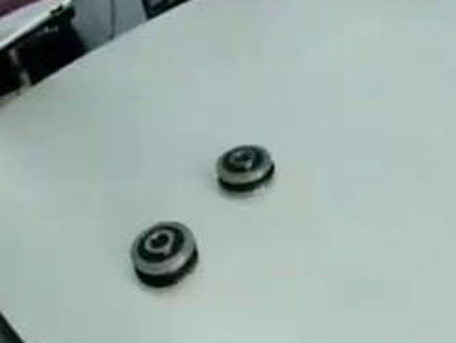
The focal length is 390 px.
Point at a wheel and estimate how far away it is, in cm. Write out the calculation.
Pixel: (164, 253)
Opposite edges: (134, 268), (194, 238)
Size in the image = sqrt((194 - 134)**2 + (268 - 238)**2) = 67 px
Physical size ~ 4.0 cm
Depth = focal length * physical size / size in the image = 390 * 4.0 / 67 = 23.3 cm
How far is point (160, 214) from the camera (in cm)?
28.4
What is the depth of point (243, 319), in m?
0.200
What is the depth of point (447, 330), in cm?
15.7
